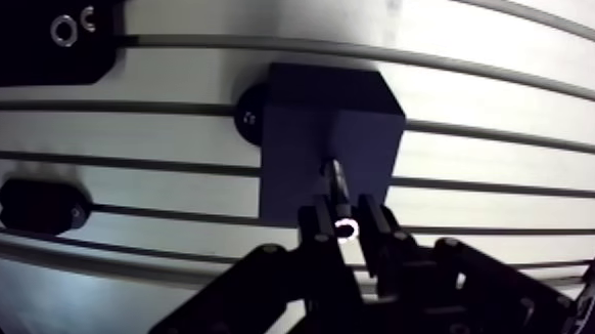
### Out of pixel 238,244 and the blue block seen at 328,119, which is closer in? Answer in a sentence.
The blue block seen at 328,119 is nearer the lens.

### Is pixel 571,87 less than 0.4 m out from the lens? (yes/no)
Yes

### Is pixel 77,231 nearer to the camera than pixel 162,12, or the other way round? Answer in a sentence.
It looks like pixel 162,12 is nearer.

